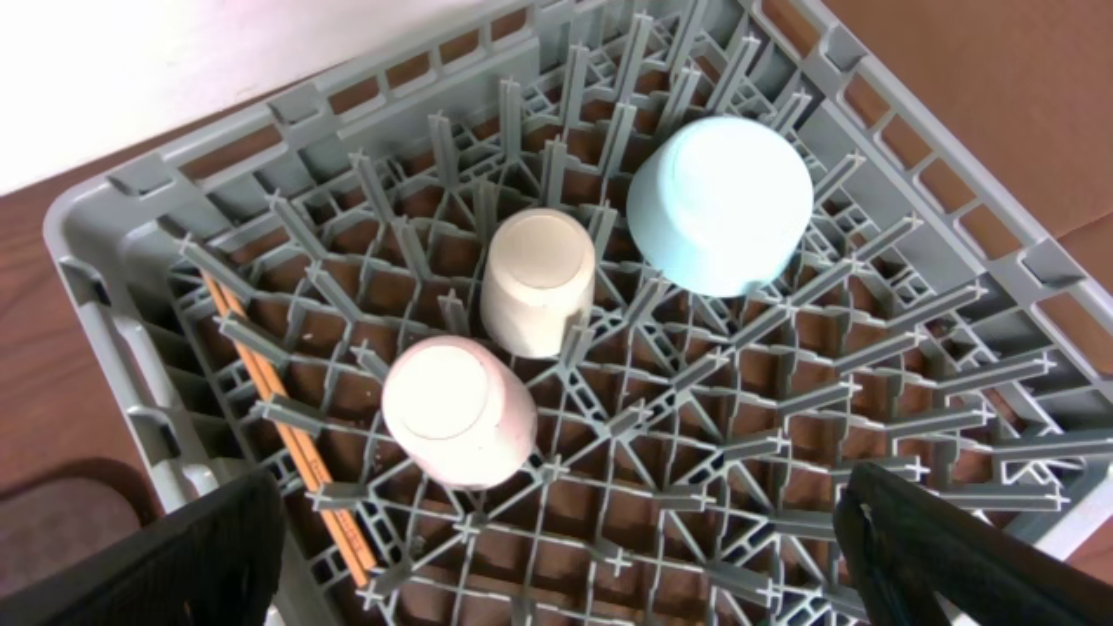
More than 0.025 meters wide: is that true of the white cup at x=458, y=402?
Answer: Yes.
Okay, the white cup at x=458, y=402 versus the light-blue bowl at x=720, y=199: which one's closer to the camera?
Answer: The white cup.
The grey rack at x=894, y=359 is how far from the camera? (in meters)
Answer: ~0.390 meters.
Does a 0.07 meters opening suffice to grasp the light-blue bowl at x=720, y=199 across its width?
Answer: No.
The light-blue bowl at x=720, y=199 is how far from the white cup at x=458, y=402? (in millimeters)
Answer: ~196 millimeters.
